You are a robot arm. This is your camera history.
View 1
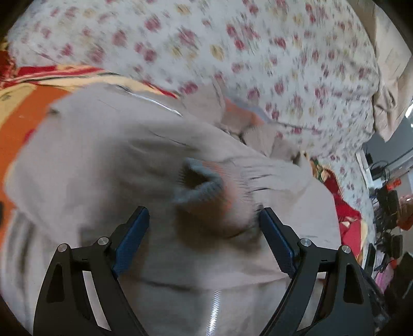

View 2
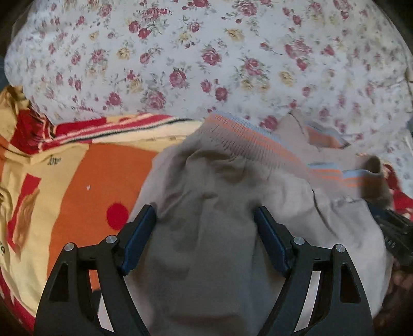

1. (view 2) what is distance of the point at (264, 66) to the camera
Looks like 192mm.
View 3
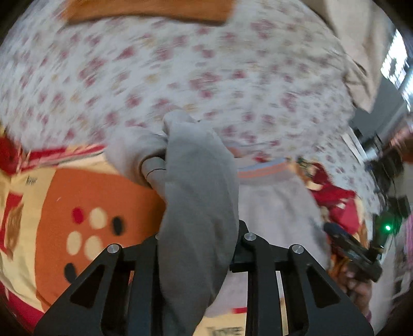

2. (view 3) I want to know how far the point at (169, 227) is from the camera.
Maybe 70mm.
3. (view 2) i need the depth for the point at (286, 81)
About 198mm.
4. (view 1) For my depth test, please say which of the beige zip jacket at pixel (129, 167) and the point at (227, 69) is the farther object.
Farther: the point at (227, 69)
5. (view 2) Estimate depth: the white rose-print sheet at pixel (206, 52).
Depth: 185mm.
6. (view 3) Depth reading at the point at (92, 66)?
Close to 222mm.
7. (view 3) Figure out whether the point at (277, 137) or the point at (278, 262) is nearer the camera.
The point at (278, 262) is nearer.
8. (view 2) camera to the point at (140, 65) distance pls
Roughly 191mm.
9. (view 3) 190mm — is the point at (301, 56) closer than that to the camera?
No
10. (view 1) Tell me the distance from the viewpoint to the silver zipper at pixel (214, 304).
It's 109mm away.
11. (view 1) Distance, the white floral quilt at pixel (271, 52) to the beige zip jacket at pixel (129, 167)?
Just about 313mm.
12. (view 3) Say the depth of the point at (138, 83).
Around 268mm.
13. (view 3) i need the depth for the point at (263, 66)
It's about 329mm away.
